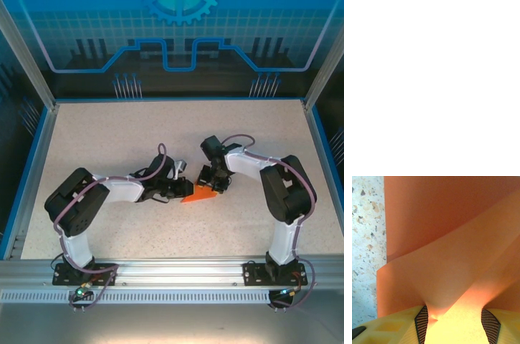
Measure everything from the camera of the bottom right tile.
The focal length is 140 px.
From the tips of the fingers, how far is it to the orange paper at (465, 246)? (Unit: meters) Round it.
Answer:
Approx. 0.05 m
